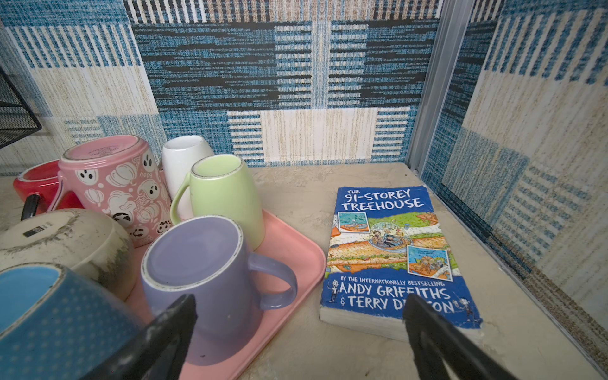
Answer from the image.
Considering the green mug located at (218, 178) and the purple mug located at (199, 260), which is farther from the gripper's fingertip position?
green mug
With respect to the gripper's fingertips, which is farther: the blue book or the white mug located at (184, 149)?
white mug
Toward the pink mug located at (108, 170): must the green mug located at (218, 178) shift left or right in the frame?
left
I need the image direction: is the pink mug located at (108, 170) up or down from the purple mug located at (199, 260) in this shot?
up
